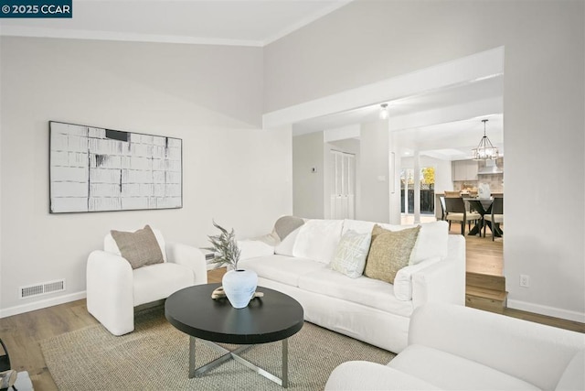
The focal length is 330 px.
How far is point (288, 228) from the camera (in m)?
3.80
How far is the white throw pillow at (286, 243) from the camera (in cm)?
358.4
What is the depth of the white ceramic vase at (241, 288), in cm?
200.4
